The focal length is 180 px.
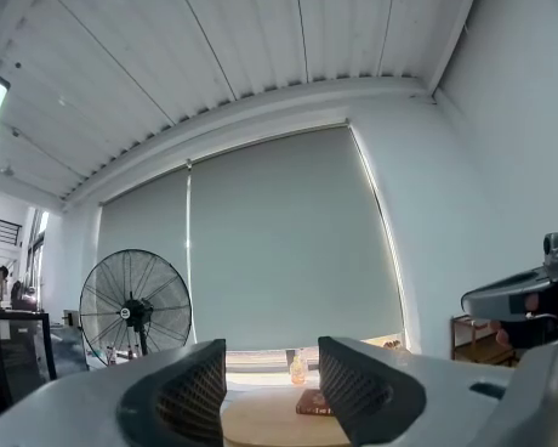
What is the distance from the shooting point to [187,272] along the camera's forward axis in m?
1.548

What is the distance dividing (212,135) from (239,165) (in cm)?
43.4

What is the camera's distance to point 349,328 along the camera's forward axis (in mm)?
1179

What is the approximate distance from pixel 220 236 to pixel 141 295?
835mm

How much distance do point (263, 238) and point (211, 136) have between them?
1.197 m

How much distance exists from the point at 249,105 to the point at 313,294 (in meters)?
1.828

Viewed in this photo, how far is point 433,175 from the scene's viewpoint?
1.237 m

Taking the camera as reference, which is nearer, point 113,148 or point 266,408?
point 266,408

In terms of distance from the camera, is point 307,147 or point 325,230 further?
point 307,147

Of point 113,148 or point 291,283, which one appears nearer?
point 291,283

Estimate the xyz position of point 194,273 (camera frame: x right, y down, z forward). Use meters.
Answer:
(-0.773, 0.448, 1.530)

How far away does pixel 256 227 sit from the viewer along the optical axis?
1.563 meters

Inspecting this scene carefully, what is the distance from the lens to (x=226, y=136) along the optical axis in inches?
69.33

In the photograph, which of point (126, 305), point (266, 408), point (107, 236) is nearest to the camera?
point (266, 408)

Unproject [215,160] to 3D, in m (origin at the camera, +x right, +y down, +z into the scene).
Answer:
(-0.680, -0.688, 1.899)

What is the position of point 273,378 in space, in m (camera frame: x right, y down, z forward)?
(-0.035, 1.214, 1.137)

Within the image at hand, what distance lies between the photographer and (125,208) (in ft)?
6.630

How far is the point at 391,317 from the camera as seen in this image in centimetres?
114.8

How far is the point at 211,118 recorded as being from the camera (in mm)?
1710

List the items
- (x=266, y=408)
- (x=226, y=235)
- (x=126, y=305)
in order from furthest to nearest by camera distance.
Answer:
(x=226, y=235) → (x=126, y=305) → (x=266, y=408)

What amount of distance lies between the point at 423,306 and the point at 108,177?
11.914ft

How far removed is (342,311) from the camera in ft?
4.034

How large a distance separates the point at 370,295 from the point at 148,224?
92.10 inches
